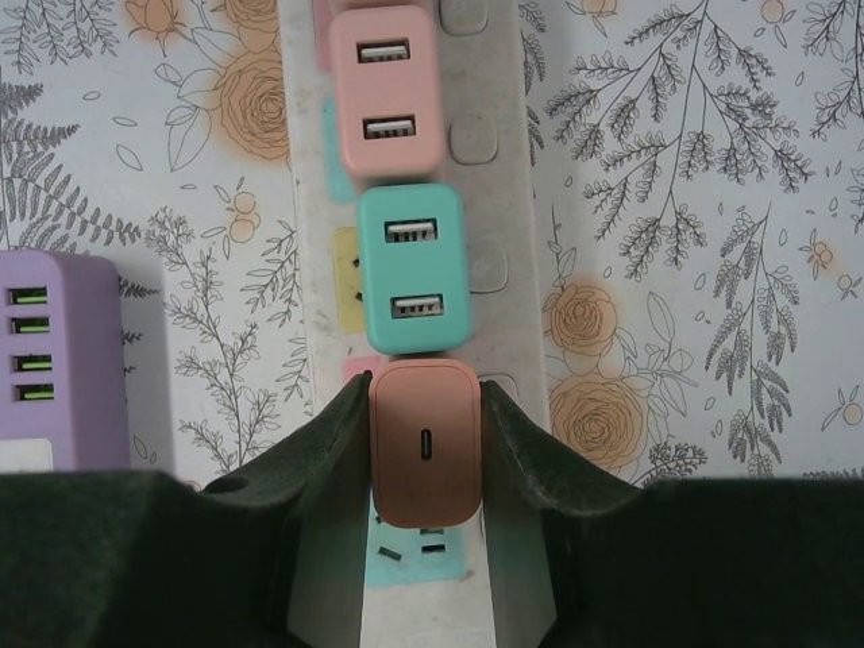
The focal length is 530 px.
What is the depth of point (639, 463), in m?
0.21
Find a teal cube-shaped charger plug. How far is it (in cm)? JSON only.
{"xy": [409, 223], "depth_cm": 12.6}
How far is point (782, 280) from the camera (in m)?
0.21
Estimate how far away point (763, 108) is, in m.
0.20
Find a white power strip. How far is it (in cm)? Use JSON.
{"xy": [446, 613], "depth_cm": 17.6}
